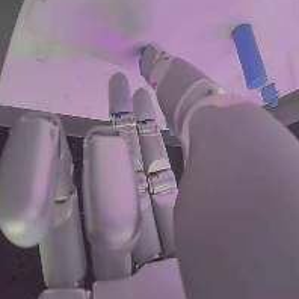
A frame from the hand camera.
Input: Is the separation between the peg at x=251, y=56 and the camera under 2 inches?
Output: no
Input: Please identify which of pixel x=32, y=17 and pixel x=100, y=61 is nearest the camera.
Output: pixel x=32, y=17
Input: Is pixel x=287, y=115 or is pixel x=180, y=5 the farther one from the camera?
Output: pixel x=287, y=115
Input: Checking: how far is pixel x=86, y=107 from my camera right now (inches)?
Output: about 9.3 inches
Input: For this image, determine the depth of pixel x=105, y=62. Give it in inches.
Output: about 6.6 inches
